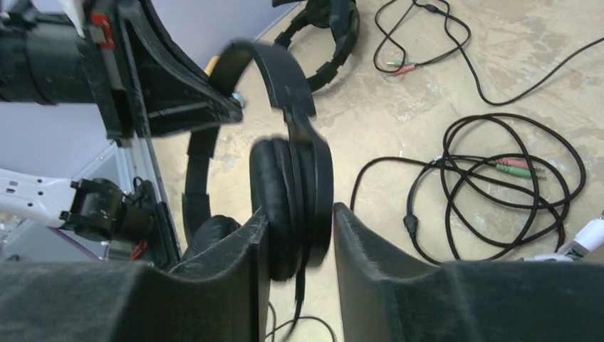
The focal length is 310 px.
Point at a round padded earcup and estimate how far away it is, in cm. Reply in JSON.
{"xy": [269, 154], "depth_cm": 13.9}
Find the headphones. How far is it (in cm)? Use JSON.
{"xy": [338, 14], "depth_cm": 48.3}
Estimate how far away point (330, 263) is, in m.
0.406
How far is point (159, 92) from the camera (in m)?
0.229
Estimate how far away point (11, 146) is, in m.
0.646
